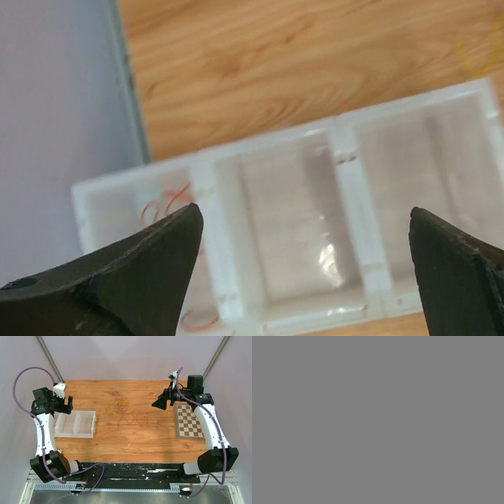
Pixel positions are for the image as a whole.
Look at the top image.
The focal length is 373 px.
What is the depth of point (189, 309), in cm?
38.4
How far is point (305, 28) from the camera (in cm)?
38.5
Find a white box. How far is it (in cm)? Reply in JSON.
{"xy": [417, 103], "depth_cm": 29.0}
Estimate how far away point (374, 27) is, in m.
0.376
